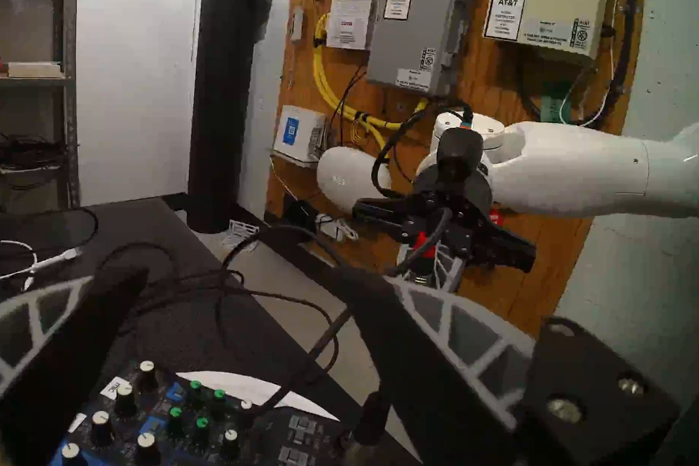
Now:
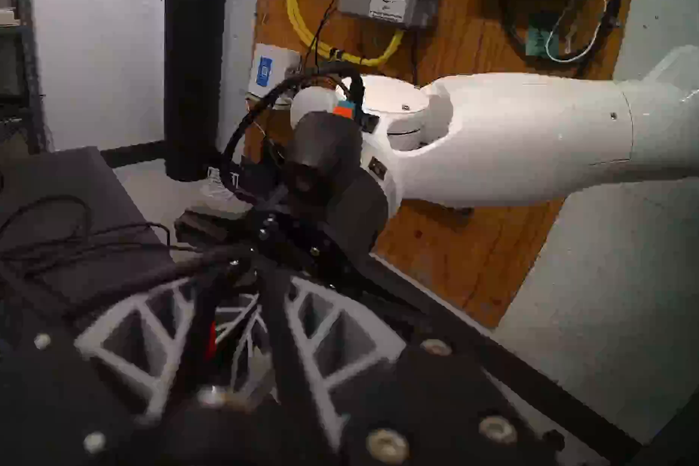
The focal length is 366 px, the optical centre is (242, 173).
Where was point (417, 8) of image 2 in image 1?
[441, 79]
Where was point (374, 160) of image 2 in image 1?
moved
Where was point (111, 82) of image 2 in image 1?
[140, 135]
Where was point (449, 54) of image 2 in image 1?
hidden
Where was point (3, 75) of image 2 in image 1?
[40, 123]
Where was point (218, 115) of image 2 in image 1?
[240, 171]
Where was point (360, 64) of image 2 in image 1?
[386, 127]
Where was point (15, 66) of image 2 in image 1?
[52, 116]
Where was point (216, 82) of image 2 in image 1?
[240, 138]
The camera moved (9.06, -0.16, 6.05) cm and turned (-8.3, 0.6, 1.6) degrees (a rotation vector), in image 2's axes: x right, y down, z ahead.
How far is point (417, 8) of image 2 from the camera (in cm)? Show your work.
In image 1: (441, 79)
Lens distortion: too large to triangulate
Depth by eye ≈ 82.5 cm
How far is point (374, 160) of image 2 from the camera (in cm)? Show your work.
In image 1: it moved, so can't triangulate
Depth by eye ≈ 23.4 cm
